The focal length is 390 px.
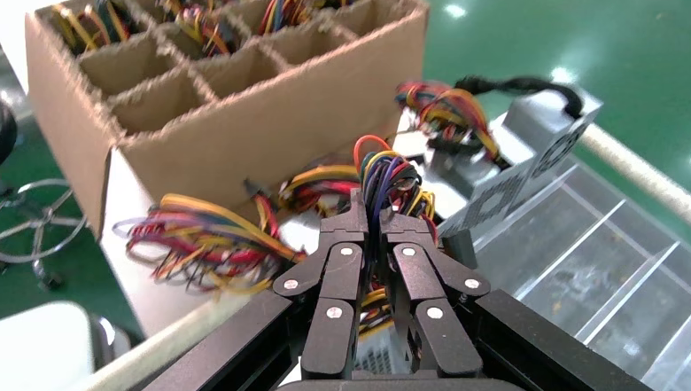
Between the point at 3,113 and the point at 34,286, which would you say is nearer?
the point at 3,113

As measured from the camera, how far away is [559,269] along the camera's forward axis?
0.49m

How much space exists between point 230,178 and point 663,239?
0.55m

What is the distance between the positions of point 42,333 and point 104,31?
0.88m

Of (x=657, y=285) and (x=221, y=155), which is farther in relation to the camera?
(x=657, y=285)

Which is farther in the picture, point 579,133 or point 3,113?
point 3,113

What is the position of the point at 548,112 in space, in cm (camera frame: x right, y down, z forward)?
(23.3, -9.5, 44.1)

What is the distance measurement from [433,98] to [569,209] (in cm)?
30.3

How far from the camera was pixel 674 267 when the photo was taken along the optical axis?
0.49m

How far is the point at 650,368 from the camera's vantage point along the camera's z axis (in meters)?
0.43

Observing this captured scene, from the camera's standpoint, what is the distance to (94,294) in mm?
1350

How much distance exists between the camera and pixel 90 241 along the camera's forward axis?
4.748 feet

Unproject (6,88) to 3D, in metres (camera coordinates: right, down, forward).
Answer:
(-1.542, -0.488, 1.742)

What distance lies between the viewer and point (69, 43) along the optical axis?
457 millimetres

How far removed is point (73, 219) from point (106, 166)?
1.27 metres

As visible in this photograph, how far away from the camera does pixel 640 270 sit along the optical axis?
49.4 cm

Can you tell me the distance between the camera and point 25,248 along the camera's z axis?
4.646 ft
